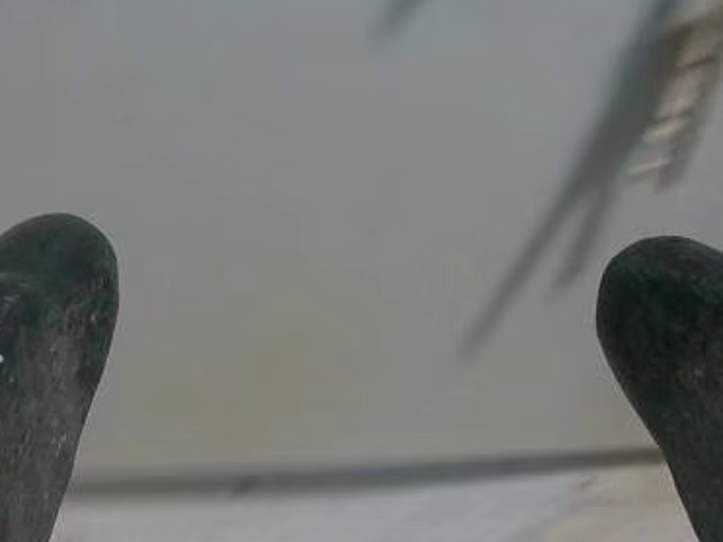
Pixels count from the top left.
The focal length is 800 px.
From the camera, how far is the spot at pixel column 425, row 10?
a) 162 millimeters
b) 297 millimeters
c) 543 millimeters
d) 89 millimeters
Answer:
a
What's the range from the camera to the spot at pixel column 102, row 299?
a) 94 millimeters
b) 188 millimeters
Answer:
a
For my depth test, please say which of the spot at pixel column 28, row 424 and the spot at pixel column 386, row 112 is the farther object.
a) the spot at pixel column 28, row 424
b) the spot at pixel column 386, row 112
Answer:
b
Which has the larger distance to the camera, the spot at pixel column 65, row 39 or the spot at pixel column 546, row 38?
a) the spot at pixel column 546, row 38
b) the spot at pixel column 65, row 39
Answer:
a
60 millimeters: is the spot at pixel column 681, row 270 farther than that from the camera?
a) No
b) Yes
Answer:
b
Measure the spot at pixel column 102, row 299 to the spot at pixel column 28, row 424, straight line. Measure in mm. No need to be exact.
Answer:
24 millimeters
